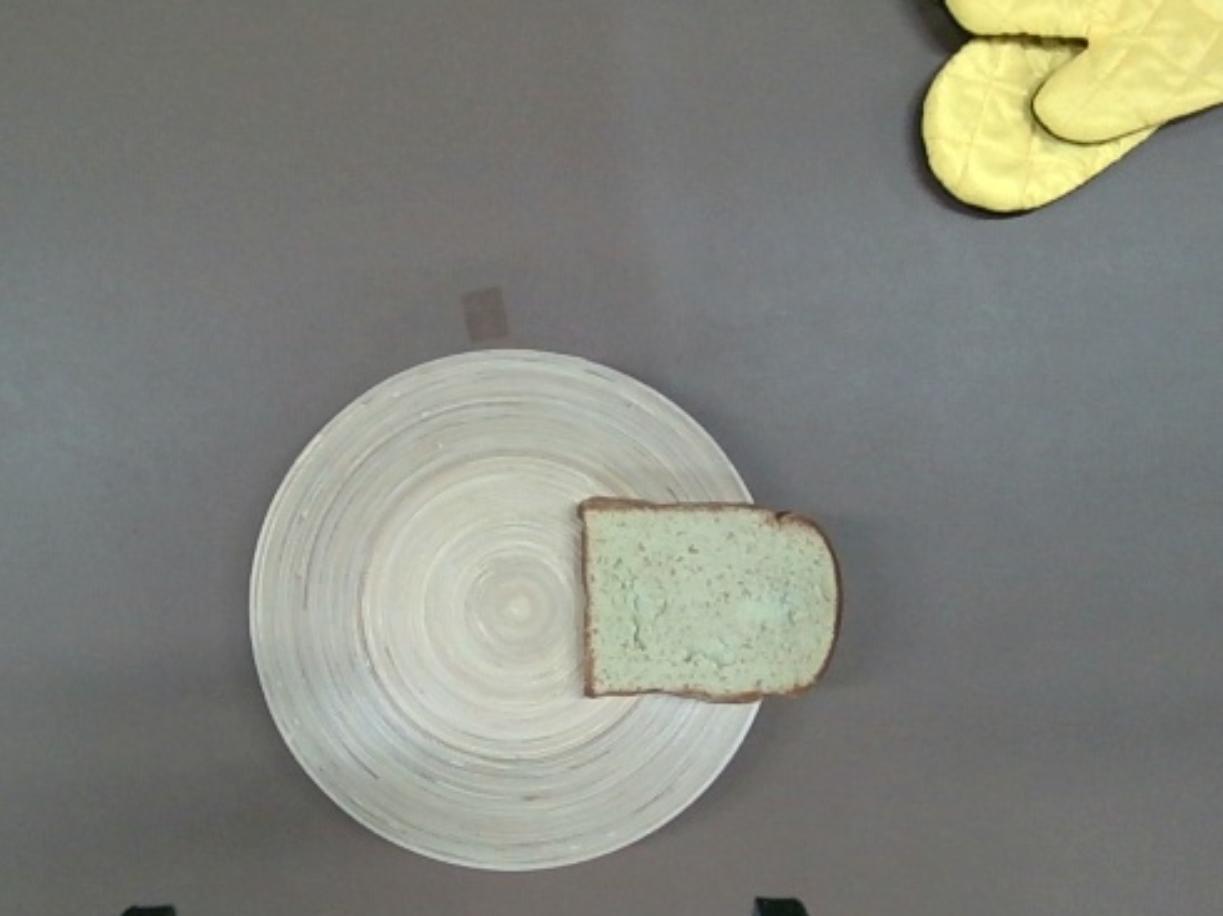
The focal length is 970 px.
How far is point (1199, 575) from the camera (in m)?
0.567
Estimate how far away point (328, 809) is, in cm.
60.9
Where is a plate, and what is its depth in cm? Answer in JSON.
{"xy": [415, 567], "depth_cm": 58.1}
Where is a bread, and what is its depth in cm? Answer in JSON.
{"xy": [710, 595], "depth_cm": 53.5}
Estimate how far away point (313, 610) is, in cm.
57.5
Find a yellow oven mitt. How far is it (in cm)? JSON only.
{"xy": [1186, 26], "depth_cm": 52.5}
